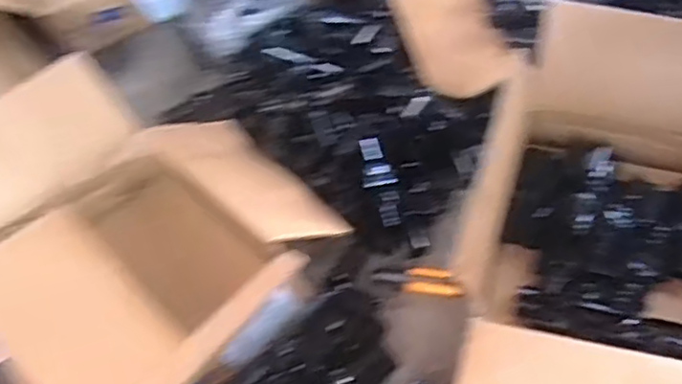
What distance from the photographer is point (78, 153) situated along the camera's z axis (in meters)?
0.964

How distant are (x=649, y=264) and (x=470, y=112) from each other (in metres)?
0.315

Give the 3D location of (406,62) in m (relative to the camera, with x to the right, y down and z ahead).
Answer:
(0.104, -0.203, 1.027)

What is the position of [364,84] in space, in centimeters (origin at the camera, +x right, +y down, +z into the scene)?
(3.7, -15.2, 93.6)

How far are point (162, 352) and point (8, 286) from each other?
232 millimetres

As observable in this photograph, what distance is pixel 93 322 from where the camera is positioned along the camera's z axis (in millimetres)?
811

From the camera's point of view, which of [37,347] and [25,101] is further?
[25,101]

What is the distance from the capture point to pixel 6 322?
33.79 inches

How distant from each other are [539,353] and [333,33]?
608mm

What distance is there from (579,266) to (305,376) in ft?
1.155

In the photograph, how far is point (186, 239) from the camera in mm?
938

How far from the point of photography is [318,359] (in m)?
0.833

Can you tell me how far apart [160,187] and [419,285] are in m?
0.409

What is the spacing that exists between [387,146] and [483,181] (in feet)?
0.605

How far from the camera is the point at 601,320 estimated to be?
77.6cm

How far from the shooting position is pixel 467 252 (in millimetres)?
715

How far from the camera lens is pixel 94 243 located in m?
0.893

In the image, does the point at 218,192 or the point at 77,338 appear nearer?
the point at 77,338

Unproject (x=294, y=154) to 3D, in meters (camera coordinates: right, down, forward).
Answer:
(-0.064, -0.058, 1.019)

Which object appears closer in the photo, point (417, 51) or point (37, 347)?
point (37, 347)

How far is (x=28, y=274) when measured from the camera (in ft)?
2.874
